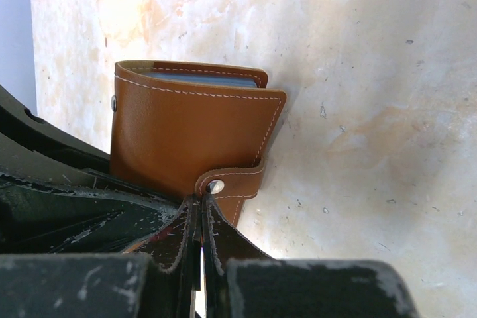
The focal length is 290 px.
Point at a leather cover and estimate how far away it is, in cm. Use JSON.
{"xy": [193, 128], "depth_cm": 12.3}
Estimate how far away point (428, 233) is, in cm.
10.7
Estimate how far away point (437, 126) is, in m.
0.101
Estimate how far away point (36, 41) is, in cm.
45.8
